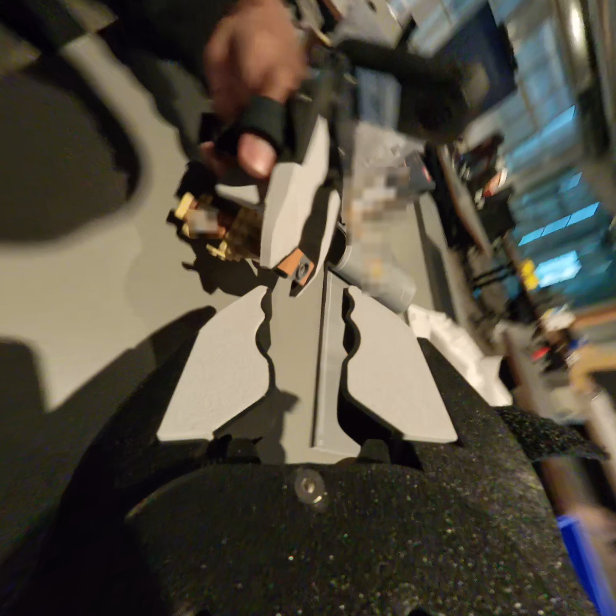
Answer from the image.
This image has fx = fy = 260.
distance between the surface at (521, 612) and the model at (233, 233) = 17 centimetres
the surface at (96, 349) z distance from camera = 14 centimetres
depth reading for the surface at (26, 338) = 12 centimetres
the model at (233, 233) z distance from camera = 16 centimetres
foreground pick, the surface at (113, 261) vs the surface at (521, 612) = The surface at (521, 612)
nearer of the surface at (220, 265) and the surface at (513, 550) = The surface at (513, 550)
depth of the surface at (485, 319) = 450 centimetres
